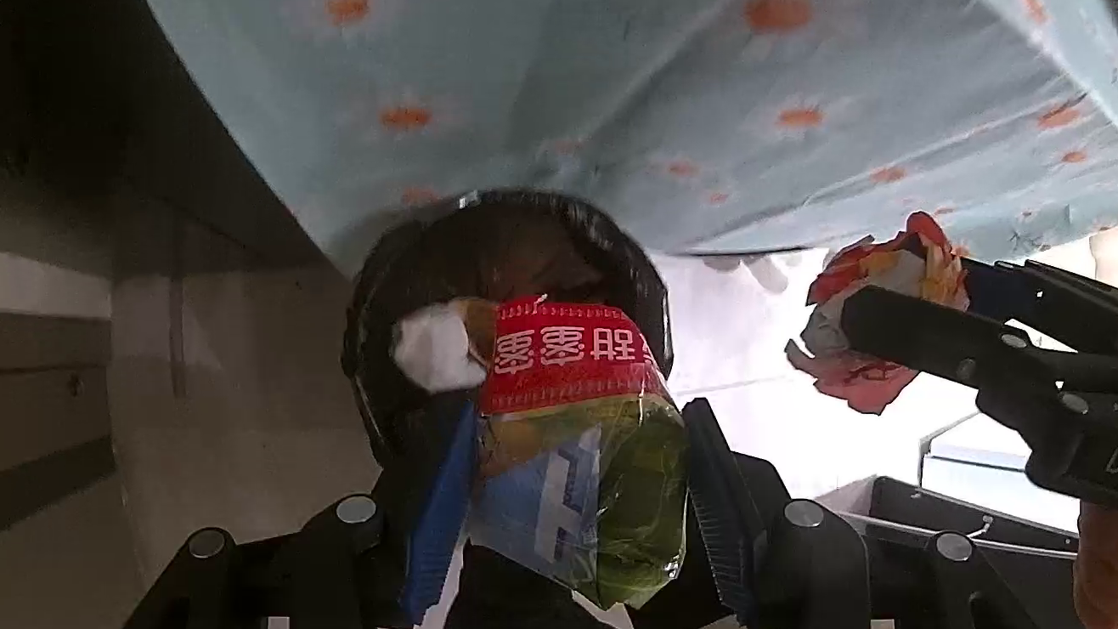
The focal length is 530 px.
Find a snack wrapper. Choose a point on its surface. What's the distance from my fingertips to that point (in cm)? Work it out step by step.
Where the fingertips would meet: pixel (583, 419), depth ≈ 13.1 cm
Snack wrapper: pixel (579, 495), depth ≈ 10.0 cm
Ahead = object depth - fingertip depth = 10.0 - 13.1 = -3.1 cm
Right of the fingertips ≈ -0.1 cm
Down from the fingertips ≈ 0.8 cm
Total distance = √(ahead² + right² + down²) = √((-3.1)² + (-0.1)² + 0.8²) = 3.2 cm
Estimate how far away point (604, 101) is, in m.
0.219
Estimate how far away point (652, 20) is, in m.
0.149
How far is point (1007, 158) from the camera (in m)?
0.259
